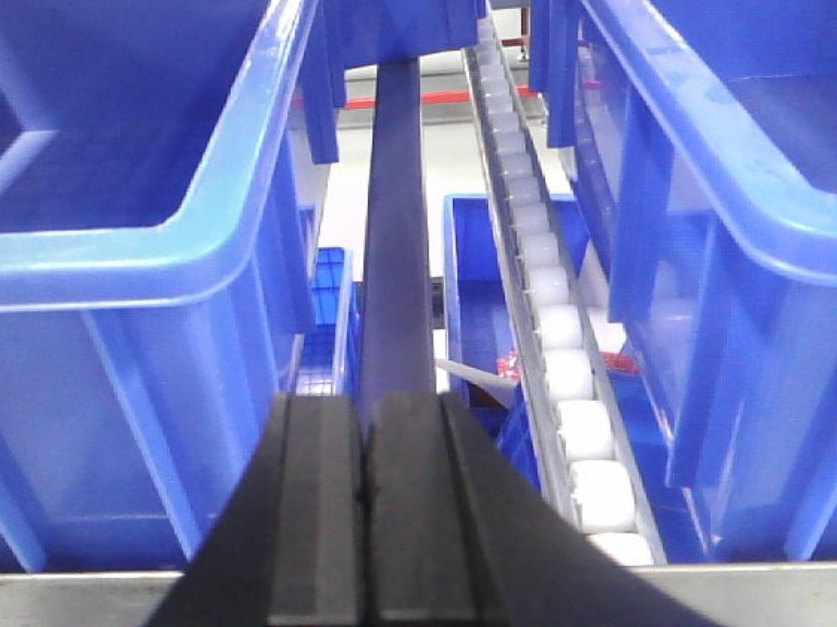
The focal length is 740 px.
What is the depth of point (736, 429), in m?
0.25
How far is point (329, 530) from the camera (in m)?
0.08
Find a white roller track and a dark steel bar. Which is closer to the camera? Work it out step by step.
White roller track: pixel (553, 343), depth ≈ 40.4 cm
Dark steel bar: pixel (398, 242), depth ≈ 44.8 cm
Depths: 40.4 < 44.8
Closer to the camera: white roller track
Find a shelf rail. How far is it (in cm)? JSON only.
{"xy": [18, 597], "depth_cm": 28.3}
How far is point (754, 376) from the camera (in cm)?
22.9
